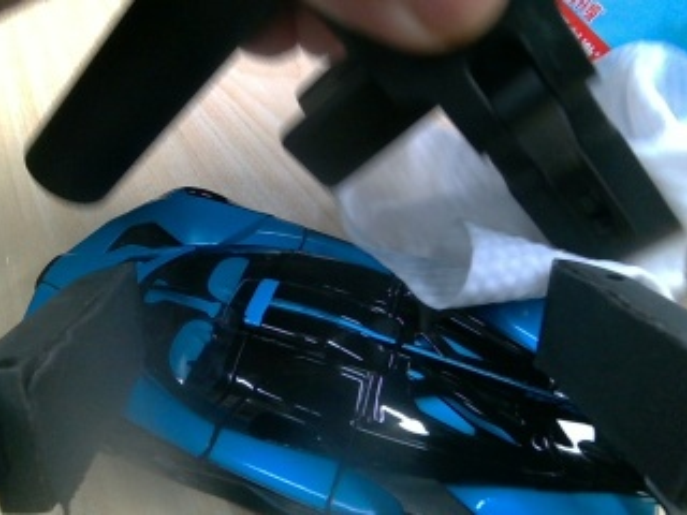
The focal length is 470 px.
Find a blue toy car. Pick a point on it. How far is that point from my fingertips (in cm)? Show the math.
Where the fingertips would meet: pixel (336, 283), depth ≈ 11.2 cm
Blue toy car: pixel (329, 400), depth ≈ 8.7 cm
Ahead = object depth − fingertip depth = 8.7 − 11.2 = -2.5 cm
Right of the fingertips ≈ -0.3 cm
Down from the fingertips ≈ 2.0 cm
Total distance = √(ahead² + right² + down²) = √((-2.5)² + (-0.3)² + 2.0²) = 3.2 cm
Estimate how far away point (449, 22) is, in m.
0.06
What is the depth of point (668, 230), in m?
0.10
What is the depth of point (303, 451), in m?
0.09
